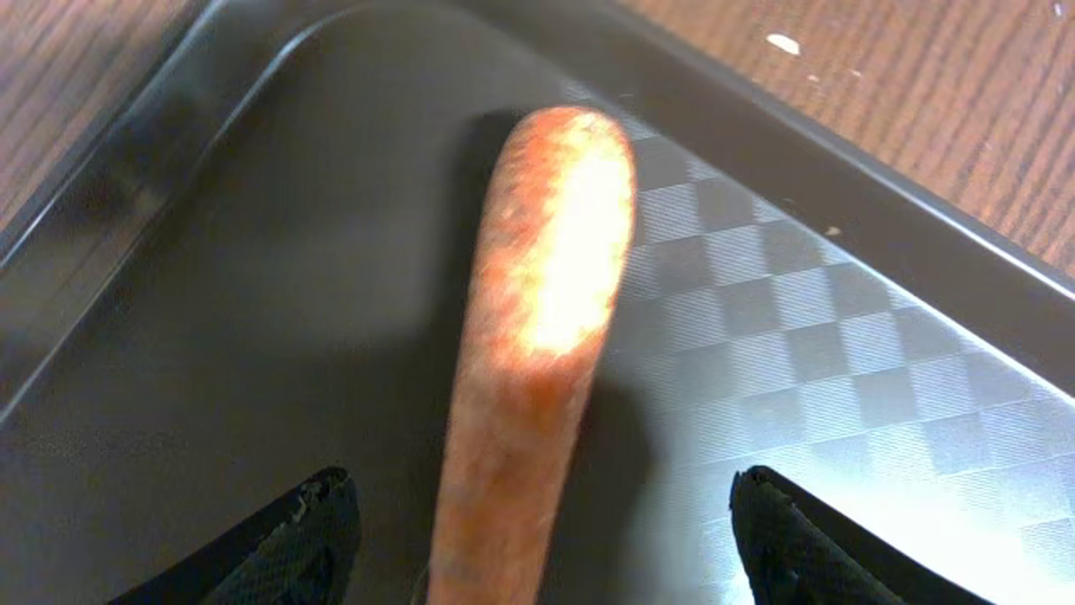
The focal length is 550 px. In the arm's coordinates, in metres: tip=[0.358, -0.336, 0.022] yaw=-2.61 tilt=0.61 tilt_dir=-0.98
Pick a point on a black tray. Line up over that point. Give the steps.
Black tray: at (229, 345)
Spot straight below the gripper: (538, 489)
Gap right in the picture ≈ -0.074 m
Gap up in the picture ≈ 0.028 m
Picture right, in the arm's axes = (cos(yaw), sin(yaw)) = (cos(-2.61), sin(-2.61)) = (-0.862, -0.507)
Picture up, in the arm's axes = (-sin(yaw), cos(yaw)) = (0.507, -0.862)
Move = gap right × picture right + gap up × picture up = -0.074 × (-0.862, -0.507) + 0.028 × (0.507, -0.862) = (0.078, 0.013) m
New position = tip + move = (0.358, -0.336) + (0.078, 0.013) = (0.436, -0.323) m
Length of the move = √(0.078² + 0.013²) = 0.079 m
Lined up already (within 0.02 m)? 0.079 ≥ 0.02, so no
